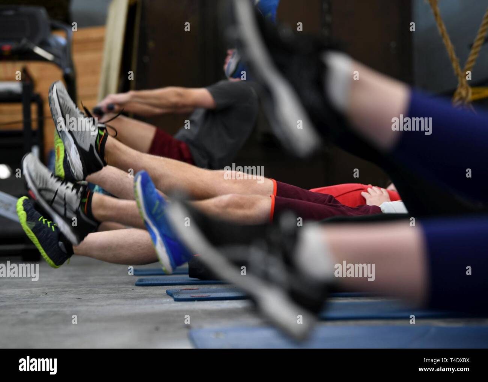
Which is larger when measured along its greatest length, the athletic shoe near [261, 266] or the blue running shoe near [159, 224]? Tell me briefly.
Going with the athletic shoe.

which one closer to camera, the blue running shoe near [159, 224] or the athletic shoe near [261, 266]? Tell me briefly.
The nearer one is the athletic shoe.

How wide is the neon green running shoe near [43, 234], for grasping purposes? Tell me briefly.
I'd say 9 centimeters.

